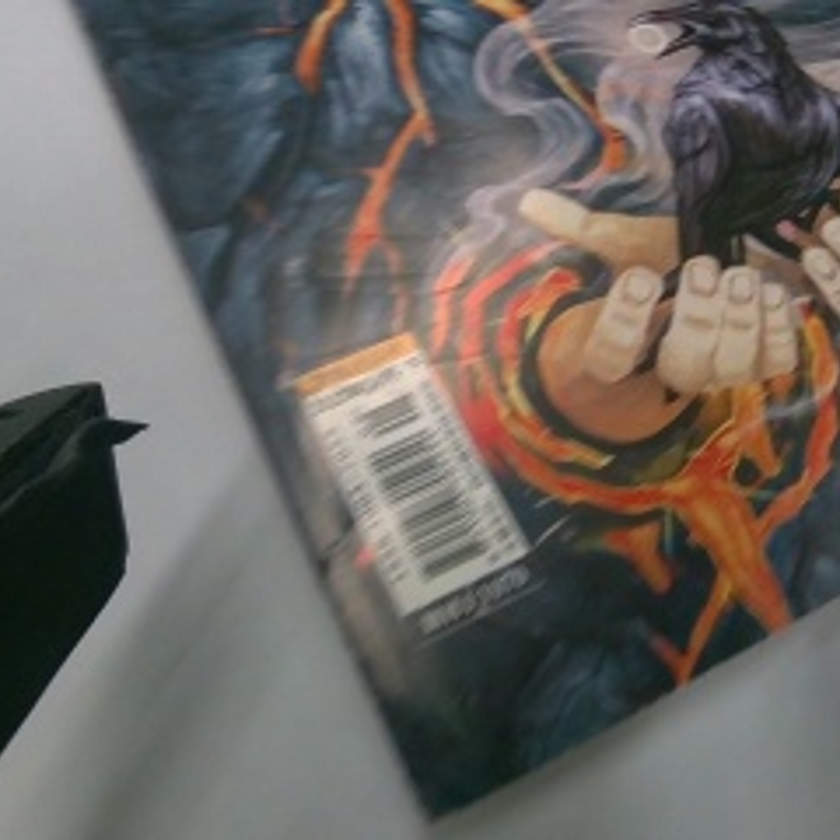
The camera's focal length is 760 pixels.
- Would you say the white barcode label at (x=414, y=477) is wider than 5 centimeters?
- No
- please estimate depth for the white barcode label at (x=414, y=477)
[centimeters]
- 12.4 centimeters
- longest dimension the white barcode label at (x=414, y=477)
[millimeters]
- 43 millimeters
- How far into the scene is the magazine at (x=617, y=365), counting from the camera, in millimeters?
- 132 millimeters
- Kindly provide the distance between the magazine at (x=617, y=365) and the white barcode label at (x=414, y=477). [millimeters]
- 40 millimeters
